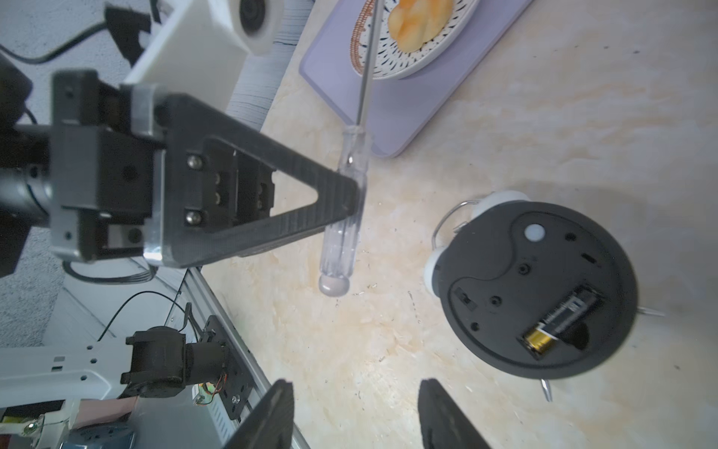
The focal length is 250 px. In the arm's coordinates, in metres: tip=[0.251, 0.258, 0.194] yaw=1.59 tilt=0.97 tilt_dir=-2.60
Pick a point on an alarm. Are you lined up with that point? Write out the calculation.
Alarm: pixel (536, 272)
Spot straight below the gripper: (472, 352)
Error right in the image: about 0.061 m
Error up in the image: about 0.052 m
Image right, in the arm's axes = (cos(yaw), sin(yaw)) = (cos(1.59), sin(1.59)) = (-0.019, 1.000)
Image up, in the arm's axes = (-sin(yaw), cos(yaw)) = (-1.000, -0.019)
Move = error right * image right + error up * image up = 0.061 * (-0.019, 1.000) + 0.052 * (-1.000, -0.019) = (-0.053, 0.060) m
New position = tip + move = (0.251, 0.258) + (-0.053, 0.060) = (0.198, 0.318) m
Length of the move = sqrt((-0.053)^2 + 0.060^2) = 0.080 m
Lined up (within 0.02 m)? 0.080 >= 0.02, so no
